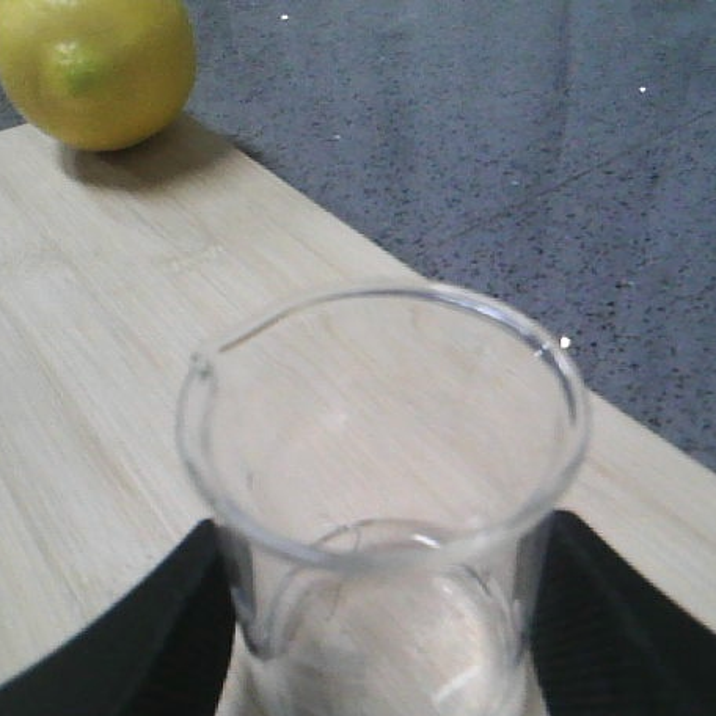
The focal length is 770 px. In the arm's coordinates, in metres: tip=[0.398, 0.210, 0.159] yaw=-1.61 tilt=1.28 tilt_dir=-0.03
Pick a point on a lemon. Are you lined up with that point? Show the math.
Lemon: pixel (98, 71)
Where the gripper would land, going straight down: (402, 615)
Gap right in the picture ~ -0.087 m
Gap up in the picture ~ 0.170 m
Picture right, in the arm's axes = (cos(yaw), sin(yaw)) = (cos(-1.61), sin(-1.61)) = (-0.039, -0.999)
Picture up, in the arm's axes = (-sin(yaw), cos(yaw)) = (0.999, -0.039)
Move = gap right * picture right + gap up * picture up = -0.087 * (-0.039, -0.999) + 0.170 * (0.999, -0.039) = (0.173, 0.080) m
Goal = tip + move = (0.398, 0.210) + (0.173, 0.080) = (0.571, 0.290) m
Distance to move = sqrt(0.173**2 + 0.080**2) = 0.191 m
Lined up (within 0.02 m)? 0.191 >= 0.02, so no
